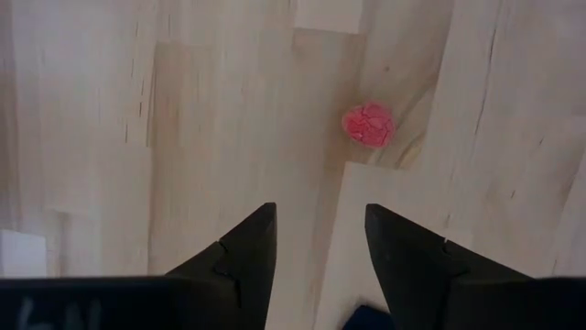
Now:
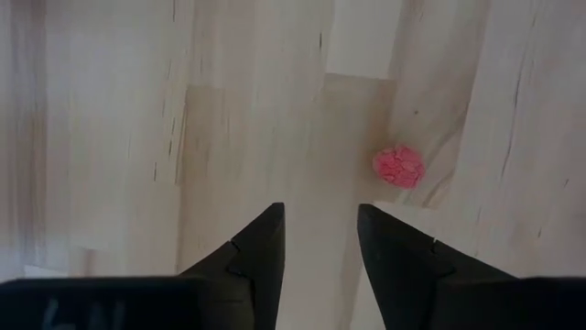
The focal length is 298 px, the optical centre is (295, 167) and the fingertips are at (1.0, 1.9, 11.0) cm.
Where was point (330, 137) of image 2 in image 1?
[299, 95]
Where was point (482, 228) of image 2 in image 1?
[455, 190]
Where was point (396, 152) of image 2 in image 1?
[364, 108]
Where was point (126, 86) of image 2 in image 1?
[94, 44]
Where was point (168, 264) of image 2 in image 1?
[141, 228]
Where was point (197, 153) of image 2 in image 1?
[167, 114]
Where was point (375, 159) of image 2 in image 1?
[344, 116]
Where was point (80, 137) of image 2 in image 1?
[49, 97]
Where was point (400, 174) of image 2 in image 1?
[368, 131]
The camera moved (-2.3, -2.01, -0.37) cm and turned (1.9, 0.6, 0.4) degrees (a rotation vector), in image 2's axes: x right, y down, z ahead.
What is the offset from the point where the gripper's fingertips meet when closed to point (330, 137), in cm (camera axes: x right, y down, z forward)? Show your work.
Same point in image 1: (299, 95)
Lens distortion: small
Without the rotation = (299, 95) rotated by (-1.9, -0.6, -0.4) degrees = (295, 105)
Parallax in x = 295 - 330 = -35 px
Pixels from centre = 295 - 295 = 0 px
Depth = (focal length * move right - pixels from centre * move ahead) / parallax = (298 * (-2.3) - 0 * (-0.37)) / (-35) = (-685.4 - 0) / (-35) = -685.4 / (-35) = 19.6 cm
Right of the camera = (x - centre x) * depth / focal length = (330 - 295) * 19.6 / 298 = 2.3 cm
Down from the camera = (y - centre y) * depth / focal length = (137 - 167) * 19.6 / 298 = -2.0 cm
Offset = (right, down, depth) - fingertips = (2.3, -2.0, 19.6) - (1.0, 1.9, 11.0) = (1.3, -3.9, 8.6) cm
Would closing now pinch that exact spot? no
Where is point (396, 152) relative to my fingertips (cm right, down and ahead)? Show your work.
Same point in image 1: (364, 108)
Lens distortion: small
Without the rotation = (364, 108) rotated by (-1.9, -0.6, -0.4) degrees = (360, 118)
Parallax in x = 360 - 396 = -36 px
Pixels from centre = 360 - 295 = 65 px
Depth = (focal length * move right - pixels from centre * move ahead) / parallax = (298 * (-2.3) - 65 * (-0.37)) / (-36) = (-685.4 - (-24.05)) / (-36) = -661.35 / (-36) = 18.4 cm
Right of the camera = (x - centre x) * depth / focal length = (396 - 295) * 18.4 / 298 = 6.2 cm
Down from the camera = (y - centre y) * depth / focal length = (152 - 167) * 18.4 / 298 = -0.9 cm
Offset = (right, down, depth) - fingertips = (6.2, -0.9, 18.4) - (1.0, 1.9, 11.0) = (5.2, -2.8, 7.4) cm
Would closing now pinch that exact spot? no
